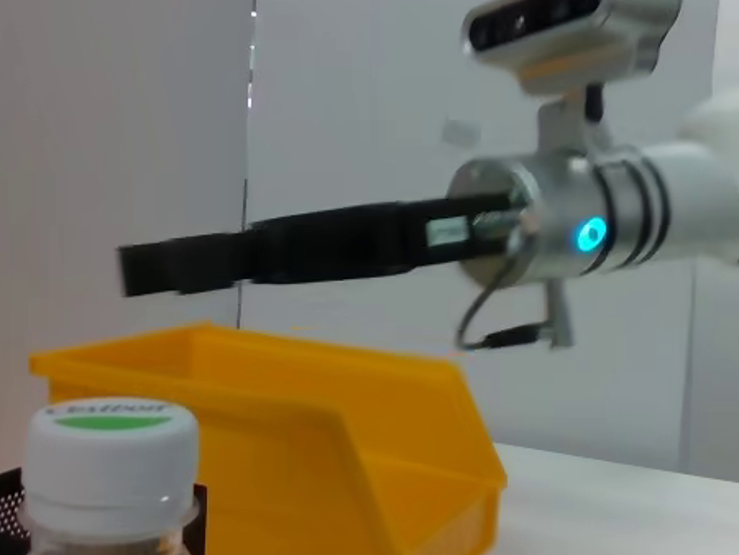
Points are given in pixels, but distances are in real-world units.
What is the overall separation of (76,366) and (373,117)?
0.451 m

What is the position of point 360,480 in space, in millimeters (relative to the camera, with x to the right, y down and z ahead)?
(-4, 89, 441)

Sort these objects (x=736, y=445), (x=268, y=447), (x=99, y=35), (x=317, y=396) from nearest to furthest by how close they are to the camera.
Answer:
(x=268, y=447) → (x=317, y=396) → (x=99, y=35) → (x=736, y=445)

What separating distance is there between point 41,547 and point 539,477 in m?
0.614

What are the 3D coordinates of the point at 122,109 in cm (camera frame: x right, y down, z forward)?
(-18.1, -12.4, 73.5)

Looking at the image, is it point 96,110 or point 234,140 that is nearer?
point 96,110

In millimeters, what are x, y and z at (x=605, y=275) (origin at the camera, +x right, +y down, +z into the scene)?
(200, -2, 848)

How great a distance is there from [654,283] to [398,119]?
0.262 meters

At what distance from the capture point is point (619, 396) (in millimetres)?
854

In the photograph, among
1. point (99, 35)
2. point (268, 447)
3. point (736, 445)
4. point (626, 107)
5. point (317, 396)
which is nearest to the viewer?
point (268, 447)

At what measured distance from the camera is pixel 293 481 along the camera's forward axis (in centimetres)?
46.1

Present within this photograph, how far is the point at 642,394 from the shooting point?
84.8cm

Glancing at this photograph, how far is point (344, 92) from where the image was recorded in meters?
0.893

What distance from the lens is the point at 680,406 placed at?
33.11 inches

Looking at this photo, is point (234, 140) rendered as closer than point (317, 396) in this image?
No

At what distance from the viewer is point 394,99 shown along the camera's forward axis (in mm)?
881

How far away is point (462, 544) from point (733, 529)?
25.8 cm

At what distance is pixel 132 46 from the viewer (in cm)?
73.9

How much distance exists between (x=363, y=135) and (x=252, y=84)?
0.116 metres

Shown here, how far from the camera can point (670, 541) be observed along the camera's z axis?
25.46 inches

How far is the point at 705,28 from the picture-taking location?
0.800m

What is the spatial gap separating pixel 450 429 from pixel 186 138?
38.0 centimetres
